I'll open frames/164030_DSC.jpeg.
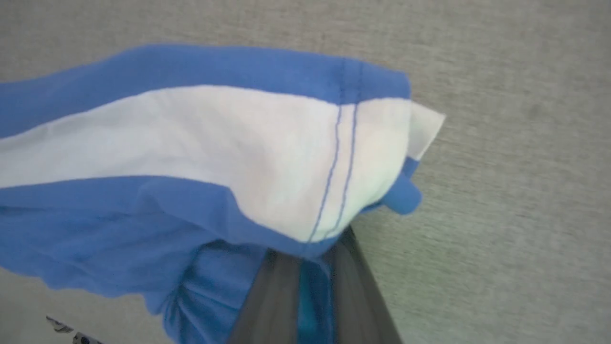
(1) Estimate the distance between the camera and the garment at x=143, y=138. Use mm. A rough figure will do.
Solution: 93 mm.
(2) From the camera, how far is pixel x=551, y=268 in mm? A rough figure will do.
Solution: 91 mm.
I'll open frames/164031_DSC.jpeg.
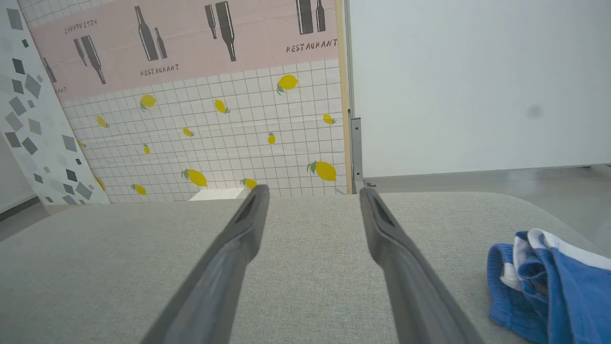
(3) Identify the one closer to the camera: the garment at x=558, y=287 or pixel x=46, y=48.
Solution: The garment at x=558, y=287.
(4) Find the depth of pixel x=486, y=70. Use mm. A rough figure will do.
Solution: 854 mm.
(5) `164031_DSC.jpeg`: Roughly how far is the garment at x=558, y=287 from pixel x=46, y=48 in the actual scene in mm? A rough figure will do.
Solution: 1575 mm.
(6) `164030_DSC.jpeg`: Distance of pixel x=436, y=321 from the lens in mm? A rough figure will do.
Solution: 101 mm.
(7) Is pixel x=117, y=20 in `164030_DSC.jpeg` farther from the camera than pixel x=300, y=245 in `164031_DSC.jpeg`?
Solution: Nope.
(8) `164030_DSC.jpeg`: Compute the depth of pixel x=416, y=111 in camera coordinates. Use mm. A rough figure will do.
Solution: 90 mm.
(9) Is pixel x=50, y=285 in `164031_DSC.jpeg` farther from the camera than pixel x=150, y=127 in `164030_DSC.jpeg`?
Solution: Yep.
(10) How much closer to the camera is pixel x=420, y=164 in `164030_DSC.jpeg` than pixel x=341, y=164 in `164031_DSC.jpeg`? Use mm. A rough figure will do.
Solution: 822 mm.
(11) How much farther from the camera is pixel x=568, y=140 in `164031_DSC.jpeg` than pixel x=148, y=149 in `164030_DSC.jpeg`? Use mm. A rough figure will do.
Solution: 808 mm.
